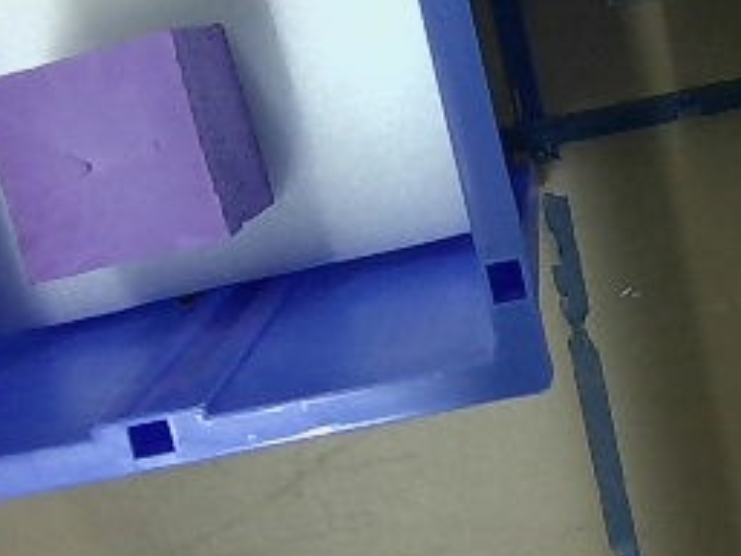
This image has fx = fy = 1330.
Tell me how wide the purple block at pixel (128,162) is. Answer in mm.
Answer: The physical width of the purple block at pixel (128,162) comes out to 74 mm.
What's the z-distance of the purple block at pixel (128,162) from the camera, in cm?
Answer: The purple block at pixel (128,162) is at a depth of 36.7 cm.
